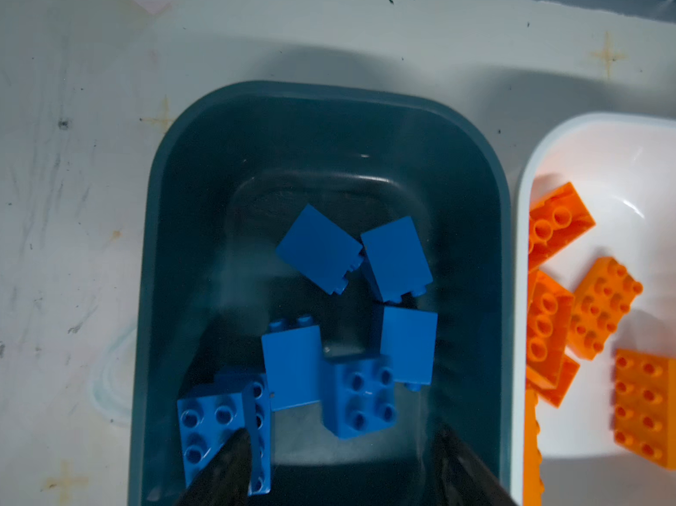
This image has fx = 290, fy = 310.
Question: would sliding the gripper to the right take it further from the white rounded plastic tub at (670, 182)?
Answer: No

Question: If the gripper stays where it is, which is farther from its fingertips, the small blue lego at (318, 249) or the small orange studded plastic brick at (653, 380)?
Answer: The small orange studded plastic brick

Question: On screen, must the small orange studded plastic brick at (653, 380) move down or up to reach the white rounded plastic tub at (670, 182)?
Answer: Up

